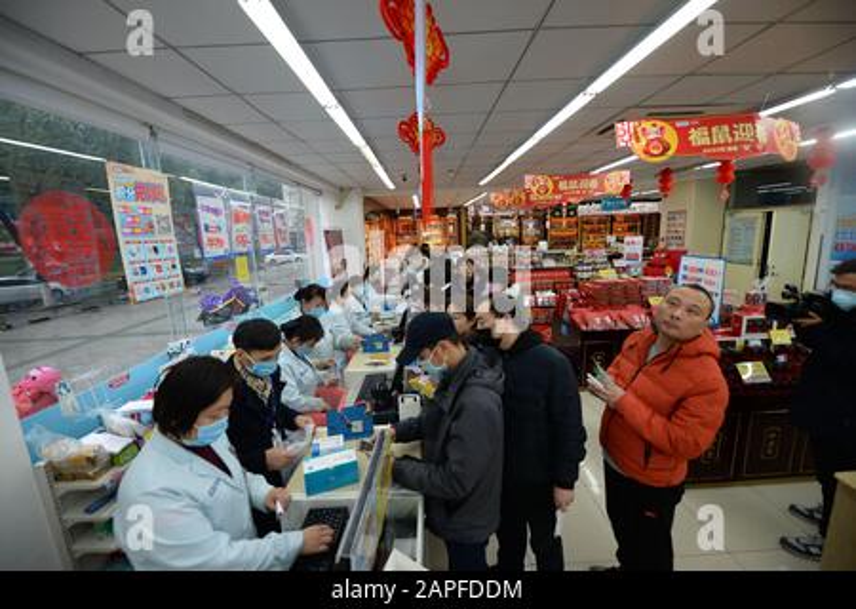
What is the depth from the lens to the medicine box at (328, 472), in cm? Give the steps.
Opposite edges: (303, 479), (359, 465)
True span across the line of sight ≈ 26.3 cm
Apparent span = sqrt((359 - 303)^2 + (479 - 465)^2) = 58 px
Focal length ≈ 380 px
Distance = focal length * true span / apparent span = 380 * 26.3 / 58 = 172.3 cm
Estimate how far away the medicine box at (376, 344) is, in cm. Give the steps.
Opposite edges: (361, 344), (390, 342)
True span across the line of sight ≈ 29.9 cm
Apparent span = sqrt((390 - 361)^2 + (344 - 342)^2) = 29 px
Distance = focal length * true span / apparent span = 380 * 29.9 / 29 = 391.8 cm
